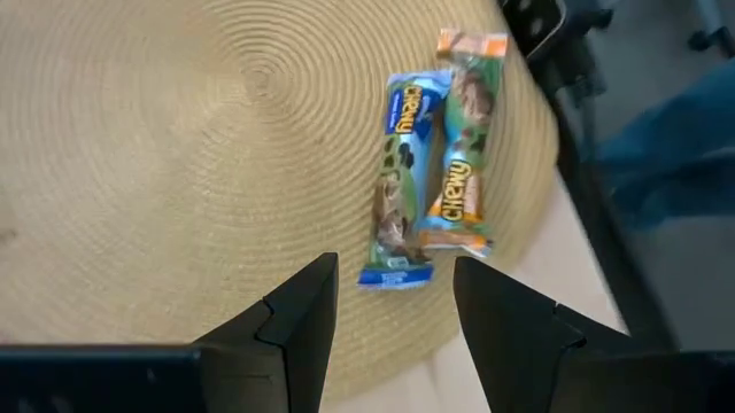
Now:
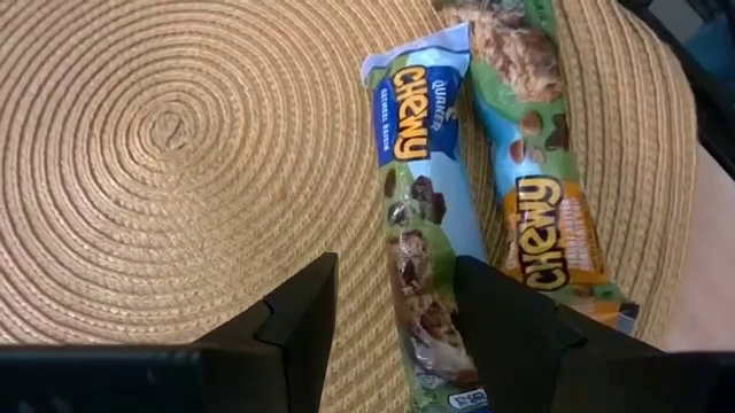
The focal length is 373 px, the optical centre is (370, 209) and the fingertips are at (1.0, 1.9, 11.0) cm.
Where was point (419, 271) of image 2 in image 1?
[392, 190]
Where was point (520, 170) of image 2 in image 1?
[455, 156]
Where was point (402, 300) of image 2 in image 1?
[380, 204]
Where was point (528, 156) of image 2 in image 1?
[461, 150]
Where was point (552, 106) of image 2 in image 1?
[480, 129]
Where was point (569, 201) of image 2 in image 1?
[473, 177]
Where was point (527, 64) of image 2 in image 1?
[475, 104]
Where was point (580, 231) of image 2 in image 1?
[475, 193]
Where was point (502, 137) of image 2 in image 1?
[453, 140]
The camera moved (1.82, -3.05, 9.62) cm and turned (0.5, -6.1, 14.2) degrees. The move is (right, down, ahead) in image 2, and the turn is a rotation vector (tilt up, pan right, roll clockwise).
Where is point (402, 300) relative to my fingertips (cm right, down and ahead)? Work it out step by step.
Same point in image 1: (380, 204)
Lens distortion: small
With the camera's turn undone = (380, 204) rotated by (-0.5, 6.1, -14.2) degrees = (418, 200)
Disparity in y = 200 − 300 = -100 px
Pixels from centre = 200 − 209 = -9 px
Depth = (focal length × move down − pixels from centre × move ahead) ÷ disparity = (373 × (-3.05) − (-9) × 9.62) ÷ (-100) = (-1137.65 − (-86.58)) ÷ (-100) = -1051.07 ÷ (-100) = 10.5 cm
Right of the camera = (x − centre x) × depth ÷ focal length = (402 − 370) × 10.5 ÷ 373 = 0.9 cm
Down from the camera = (y − centre y) × depth ÷ focal length = (300 − 209) × 10.5 ÷ 373 = 2.6 cm
Offset = (right, down, depth) − fingertips = (0.9, 2.6, 10.5) − (1.0, 1.9, 11.0) = (-0.1, 0.7, -0.5) cm
Between the fingers? yes
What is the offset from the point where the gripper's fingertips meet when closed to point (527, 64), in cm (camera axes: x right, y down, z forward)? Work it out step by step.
Same point in image 1: (475, 104)
Lens distortion: small
With the camera's turn undone = (475, 104) rotated by (-0.5, 6.1, -14.2) degrees = (489, 76)
Disparity in x = 489 − 527 = -38 px
Pixels from centre = 489 − 370 = 119 px
Depth = (focal length × move right − pixels from centre × move ahead) ÷ disparity = (373 × 1.82 − 119 × 9.62) ÷ (-38) = (678.86 − 1144.78) ÷ (-38) = -465.92 ÷ (-38) = 12.3 cm
Right of the camera = (x − centre x) × depth ÷ focal length = (527 − 370) × 12.3 ÷ 373 = 5.2 cm
Down from the camera = (y − centre y) × depth ÷ focal length = (64 − 209) × 12.3 ÷ 373 = -4.8 cm
Offset = (right, down, depth) − fingertips = (5.2, -4.8, 12.3) − (1.0, 1.9, 11.0) = (4.2, -6.7, 1.3) cm
Between the fingers? no
